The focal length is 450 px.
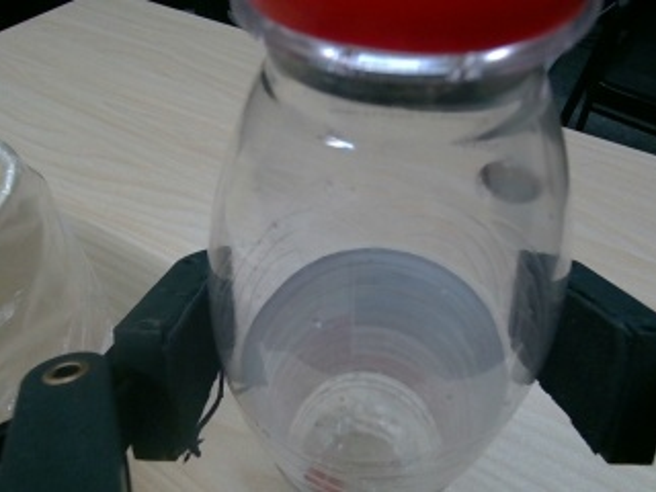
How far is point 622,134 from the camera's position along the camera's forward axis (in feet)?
4.61

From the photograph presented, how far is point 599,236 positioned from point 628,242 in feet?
0.06

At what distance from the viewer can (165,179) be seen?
33.8cm

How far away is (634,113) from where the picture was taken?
2.735 ft

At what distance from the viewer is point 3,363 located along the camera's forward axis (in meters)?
0.13

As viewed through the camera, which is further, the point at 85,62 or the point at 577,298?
the point at 85,62

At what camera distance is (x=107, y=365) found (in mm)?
66

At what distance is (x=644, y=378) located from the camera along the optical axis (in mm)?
67

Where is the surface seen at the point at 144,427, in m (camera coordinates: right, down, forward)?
(-0.029, 0.029, 0.071)

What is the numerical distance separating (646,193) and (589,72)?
669 millimetres

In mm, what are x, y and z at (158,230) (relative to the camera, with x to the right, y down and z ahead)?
(-115, -10, 305)

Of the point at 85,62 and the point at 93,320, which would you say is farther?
the point at 85,62

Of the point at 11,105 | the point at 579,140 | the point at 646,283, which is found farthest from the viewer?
the point at 11,105

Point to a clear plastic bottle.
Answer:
(388, 308)

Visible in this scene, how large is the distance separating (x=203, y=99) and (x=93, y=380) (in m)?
0.38

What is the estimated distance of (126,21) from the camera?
0.50 m

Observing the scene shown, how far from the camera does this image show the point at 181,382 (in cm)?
7.2
